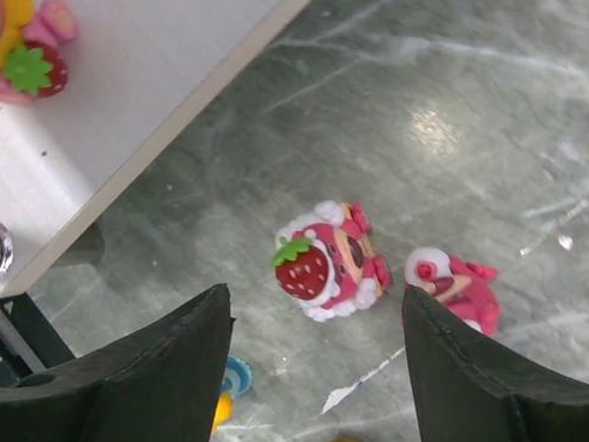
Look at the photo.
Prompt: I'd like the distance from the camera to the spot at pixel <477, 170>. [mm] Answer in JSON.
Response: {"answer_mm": 227}

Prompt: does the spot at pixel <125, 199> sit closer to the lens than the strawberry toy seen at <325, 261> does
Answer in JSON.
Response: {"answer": false}

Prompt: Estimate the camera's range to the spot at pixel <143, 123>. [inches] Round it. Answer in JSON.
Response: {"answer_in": 8}

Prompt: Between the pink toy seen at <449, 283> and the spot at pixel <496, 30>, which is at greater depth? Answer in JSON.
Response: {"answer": "spot at pixel <496, 30>"}

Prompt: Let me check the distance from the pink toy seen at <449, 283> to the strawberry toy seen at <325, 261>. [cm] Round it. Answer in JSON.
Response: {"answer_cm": 5}

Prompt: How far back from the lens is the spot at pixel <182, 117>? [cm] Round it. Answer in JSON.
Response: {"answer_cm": 21}

